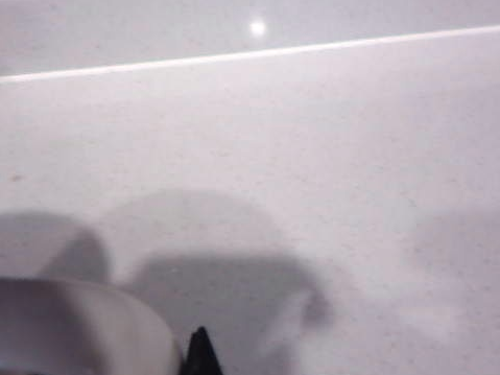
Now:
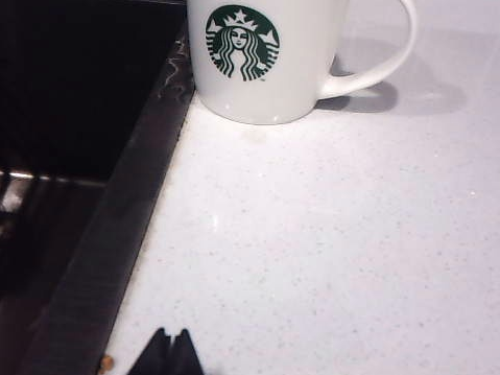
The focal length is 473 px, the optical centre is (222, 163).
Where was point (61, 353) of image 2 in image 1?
out of view
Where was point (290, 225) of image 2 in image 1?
out of view
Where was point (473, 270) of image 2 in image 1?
out of view
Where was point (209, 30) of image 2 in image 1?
out of view
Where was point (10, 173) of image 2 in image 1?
out of view
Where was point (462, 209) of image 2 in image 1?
out of view
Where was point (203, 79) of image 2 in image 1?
out of view
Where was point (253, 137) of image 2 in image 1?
out of view
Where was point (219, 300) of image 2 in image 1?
out of view
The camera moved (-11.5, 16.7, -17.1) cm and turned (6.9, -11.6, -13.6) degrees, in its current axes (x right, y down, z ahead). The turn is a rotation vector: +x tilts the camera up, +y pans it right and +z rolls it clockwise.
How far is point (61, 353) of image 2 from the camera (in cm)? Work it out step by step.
In image 1: out of view, so can't triangulate
Depth ≈ 15.4 cm
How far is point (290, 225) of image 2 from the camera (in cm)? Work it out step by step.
In image 1: out of view, so can't triangulate
Depth ≈ 21.0 cm
